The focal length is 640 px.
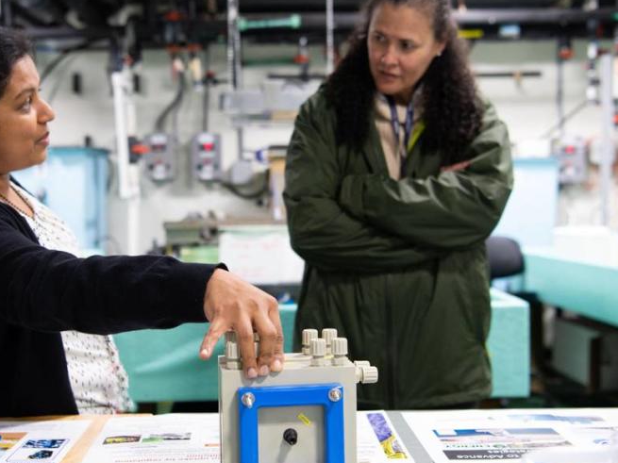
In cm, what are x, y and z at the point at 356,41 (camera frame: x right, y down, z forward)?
(12, -48, 162)

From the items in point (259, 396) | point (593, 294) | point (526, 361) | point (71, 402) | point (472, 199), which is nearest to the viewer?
point (259, 396)

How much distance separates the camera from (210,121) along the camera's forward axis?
529 cm

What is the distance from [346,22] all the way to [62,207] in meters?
2.51

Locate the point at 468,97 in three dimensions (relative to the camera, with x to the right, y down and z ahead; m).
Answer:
(0.37, -0.32, 1.53)

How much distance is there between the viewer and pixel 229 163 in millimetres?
5263

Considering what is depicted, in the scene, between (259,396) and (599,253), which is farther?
(599,253)

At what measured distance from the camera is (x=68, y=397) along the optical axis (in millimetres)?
1083

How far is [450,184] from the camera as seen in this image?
55.3 inches

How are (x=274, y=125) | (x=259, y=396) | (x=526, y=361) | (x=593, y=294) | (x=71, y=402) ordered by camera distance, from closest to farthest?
(x=259, y=396) → (x=71, y=402) → (x=526, y=361) → (x=593, y=294) → (x=274, y=125)

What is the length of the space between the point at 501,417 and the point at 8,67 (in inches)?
40.7

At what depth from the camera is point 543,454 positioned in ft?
2.25

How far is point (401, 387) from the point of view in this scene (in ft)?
4.59

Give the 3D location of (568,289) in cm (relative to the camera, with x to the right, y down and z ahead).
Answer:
(131, 29, 329)

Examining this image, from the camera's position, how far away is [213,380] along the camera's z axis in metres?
2.19

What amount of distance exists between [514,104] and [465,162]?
4.20 meters

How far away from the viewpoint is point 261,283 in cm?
291

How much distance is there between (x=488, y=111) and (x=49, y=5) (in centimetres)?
360

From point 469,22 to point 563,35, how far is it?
32.0 inches

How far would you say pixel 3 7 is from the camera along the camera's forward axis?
4.20 meters

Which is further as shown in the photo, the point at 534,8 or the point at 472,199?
the point at 534,8

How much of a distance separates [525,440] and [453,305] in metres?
0.44

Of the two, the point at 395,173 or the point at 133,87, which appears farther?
the point at 133,87
